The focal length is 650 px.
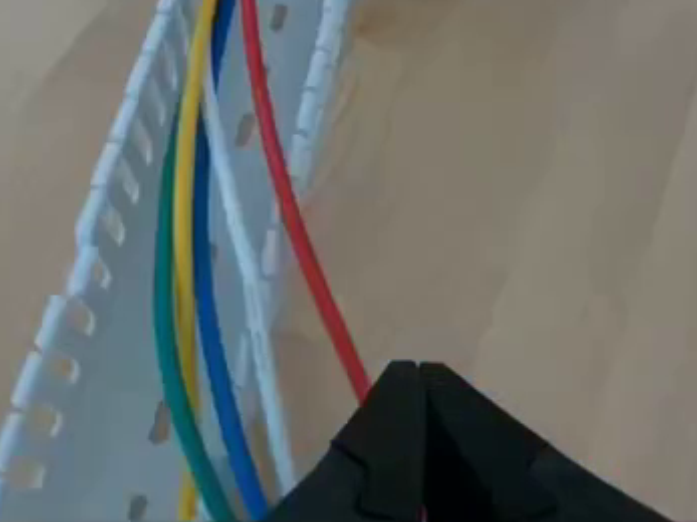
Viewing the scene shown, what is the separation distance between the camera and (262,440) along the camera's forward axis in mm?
194

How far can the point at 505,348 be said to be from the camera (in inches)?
8.36

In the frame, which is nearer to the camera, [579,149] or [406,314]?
[406,314]

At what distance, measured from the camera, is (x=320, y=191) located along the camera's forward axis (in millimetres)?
224

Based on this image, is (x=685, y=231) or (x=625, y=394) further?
(x=685, y=231)

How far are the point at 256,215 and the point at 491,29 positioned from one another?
0.121 m

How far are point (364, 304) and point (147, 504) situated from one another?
0.088 meters

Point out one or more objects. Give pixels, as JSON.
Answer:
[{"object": "red wire", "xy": [304, 253]}]

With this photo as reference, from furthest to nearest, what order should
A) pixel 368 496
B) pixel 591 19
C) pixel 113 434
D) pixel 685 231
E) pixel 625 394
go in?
pixel 591 19 > pixel 685 231 > pixel 625 394 > pixel 113 434 > pixel 368 496

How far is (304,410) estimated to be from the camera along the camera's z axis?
0.199 metres

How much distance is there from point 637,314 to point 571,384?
3.6 centimetres

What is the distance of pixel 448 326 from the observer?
8.37 inches

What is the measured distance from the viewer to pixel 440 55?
248mm

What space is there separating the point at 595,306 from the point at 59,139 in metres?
0.190

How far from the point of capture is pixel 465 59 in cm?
24.9

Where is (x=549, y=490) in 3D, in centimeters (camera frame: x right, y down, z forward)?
(2.0, 2.3, 6.3)

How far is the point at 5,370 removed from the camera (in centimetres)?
19.4

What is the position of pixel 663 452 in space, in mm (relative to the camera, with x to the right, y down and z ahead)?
(103, 63, 206)
